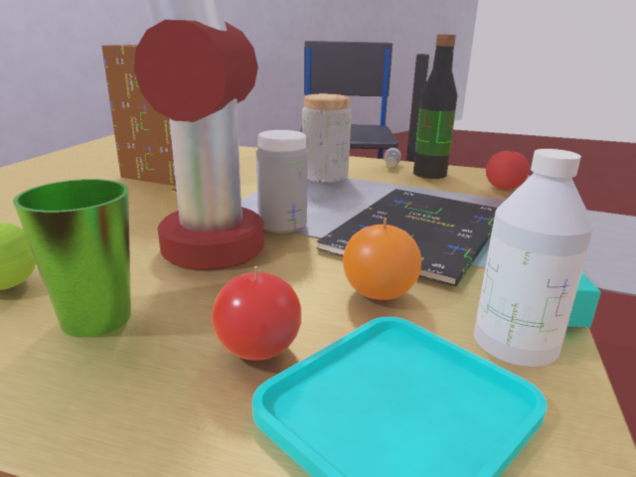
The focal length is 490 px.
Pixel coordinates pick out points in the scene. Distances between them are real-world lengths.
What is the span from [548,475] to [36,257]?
1.249ft

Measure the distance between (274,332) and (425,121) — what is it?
0.58 meters

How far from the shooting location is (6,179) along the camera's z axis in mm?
788

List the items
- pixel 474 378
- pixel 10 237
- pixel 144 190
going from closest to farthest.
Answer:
pixel 474 378 < pixel 10 237 < pixel 144 190

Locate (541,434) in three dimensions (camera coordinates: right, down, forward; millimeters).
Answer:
(144, 127, 314)

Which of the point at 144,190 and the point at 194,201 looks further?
the point at 144,190

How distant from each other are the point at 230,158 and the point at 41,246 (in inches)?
7.95

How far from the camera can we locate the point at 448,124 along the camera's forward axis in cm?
81.1

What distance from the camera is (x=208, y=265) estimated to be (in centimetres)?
50.7

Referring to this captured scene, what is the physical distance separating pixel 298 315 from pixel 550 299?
184 millimetres

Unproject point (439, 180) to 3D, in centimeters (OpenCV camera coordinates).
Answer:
(21.0, -10.0, 83.7)

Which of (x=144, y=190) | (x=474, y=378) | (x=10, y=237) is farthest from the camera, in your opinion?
(x=144, y=190)

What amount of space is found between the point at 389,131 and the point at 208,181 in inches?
76.09

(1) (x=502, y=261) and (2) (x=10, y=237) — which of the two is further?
(2) (x=10, y=237)

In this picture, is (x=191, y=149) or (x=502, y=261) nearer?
(x=502, y=261)

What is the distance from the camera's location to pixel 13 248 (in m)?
0.45

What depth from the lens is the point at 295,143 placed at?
1.839 ft

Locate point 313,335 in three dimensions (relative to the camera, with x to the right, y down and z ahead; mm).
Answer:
(-4, 82, 409)

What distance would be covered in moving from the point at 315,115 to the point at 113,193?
0.41m

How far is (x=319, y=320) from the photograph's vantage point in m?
0.43

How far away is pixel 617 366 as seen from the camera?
1.46 m

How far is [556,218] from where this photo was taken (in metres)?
0.34

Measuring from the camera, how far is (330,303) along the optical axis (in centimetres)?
45.7
